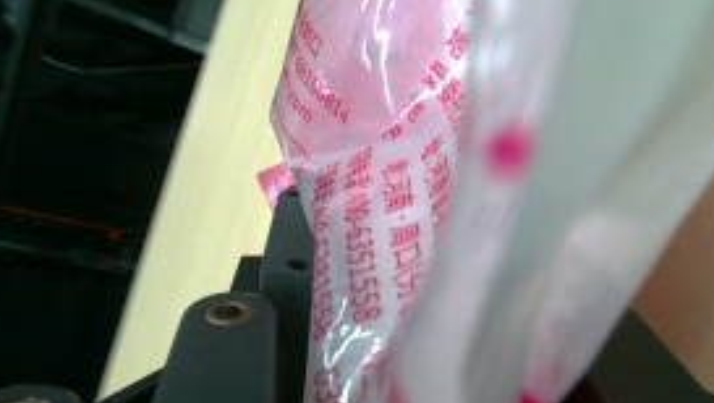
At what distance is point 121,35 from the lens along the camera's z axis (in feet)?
5.244

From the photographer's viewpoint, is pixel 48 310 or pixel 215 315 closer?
pixel 215 315

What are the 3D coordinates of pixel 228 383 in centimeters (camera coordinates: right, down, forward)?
(-1.5, 2.1, 6.4)

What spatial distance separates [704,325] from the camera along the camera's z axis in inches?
5.05

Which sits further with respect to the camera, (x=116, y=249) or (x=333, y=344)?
(x=116, y=249)

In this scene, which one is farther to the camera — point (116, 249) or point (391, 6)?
point (116, 249)

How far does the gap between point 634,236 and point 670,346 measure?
8.3cm

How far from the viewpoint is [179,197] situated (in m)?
0.456

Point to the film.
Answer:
[419, 215]

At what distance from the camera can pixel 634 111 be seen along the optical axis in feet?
0.221

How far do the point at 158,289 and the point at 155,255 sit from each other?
35 millimetres

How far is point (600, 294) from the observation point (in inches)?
2.69

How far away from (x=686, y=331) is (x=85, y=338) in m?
1.525

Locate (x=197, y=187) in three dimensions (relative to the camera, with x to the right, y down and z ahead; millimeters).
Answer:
(-120, -10, 425)

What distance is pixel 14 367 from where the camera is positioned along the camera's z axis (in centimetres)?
133.5

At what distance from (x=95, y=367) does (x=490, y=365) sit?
1.553 metres

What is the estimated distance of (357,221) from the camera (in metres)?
0.089

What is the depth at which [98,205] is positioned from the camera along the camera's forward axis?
1785mm
